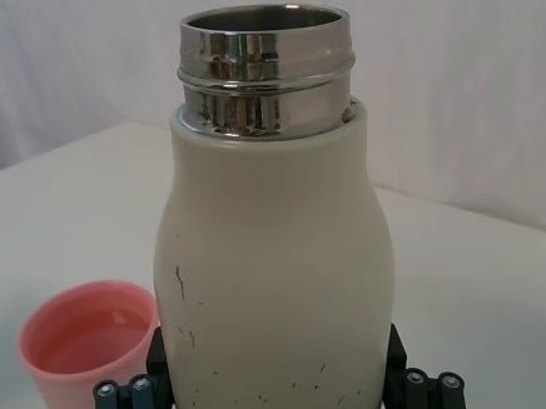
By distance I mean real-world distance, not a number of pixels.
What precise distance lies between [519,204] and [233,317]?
40.0 cm

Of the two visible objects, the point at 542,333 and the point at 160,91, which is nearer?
the point at 542,333

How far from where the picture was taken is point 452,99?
435 mm

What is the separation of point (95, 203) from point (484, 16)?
1.361 feet

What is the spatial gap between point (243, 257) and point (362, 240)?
1.18 inches

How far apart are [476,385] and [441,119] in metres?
0.239

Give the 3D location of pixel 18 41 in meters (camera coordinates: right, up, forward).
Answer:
(-0.429, 0.274, 0.798)

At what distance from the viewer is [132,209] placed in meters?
0.515

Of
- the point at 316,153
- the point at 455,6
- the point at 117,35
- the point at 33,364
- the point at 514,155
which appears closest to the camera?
the point at 316,153

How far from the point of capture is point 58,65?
759 millimetres

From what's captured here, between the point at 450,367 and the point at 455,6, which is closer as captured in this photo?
the point at 450,367

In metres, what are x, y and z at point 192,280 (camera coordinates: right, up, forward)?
(-0.020, -0.018, 0.120)

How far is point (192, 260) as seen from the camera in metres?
0.119

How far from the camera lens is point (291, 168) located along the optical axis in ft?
0.350

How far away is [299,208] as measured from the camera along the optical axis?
0.111 metres

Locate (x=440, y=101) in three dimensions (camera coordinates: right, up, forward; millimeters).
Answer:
(150, 92, 443)

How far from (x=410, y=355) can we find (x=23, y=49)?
2.568 feet

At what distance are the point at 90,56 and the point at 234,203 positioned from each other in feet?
2.230

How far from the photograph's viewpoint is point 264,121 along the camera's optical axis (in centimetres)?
10.4

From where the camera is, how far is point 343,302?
0.121 metres

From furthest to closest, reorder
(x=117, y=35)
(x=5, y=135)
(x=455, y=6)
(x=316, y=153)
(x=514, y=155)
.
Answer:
(x=5, y=135), (x=117, y=35), (x=514, y=155), (x=455, y=6), (x=316, y=153)

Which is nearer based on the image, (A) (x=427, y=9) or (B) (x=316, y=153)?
(B) (x=316, y=153)

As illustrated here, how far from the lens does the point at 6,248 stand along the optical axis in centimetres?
46.1
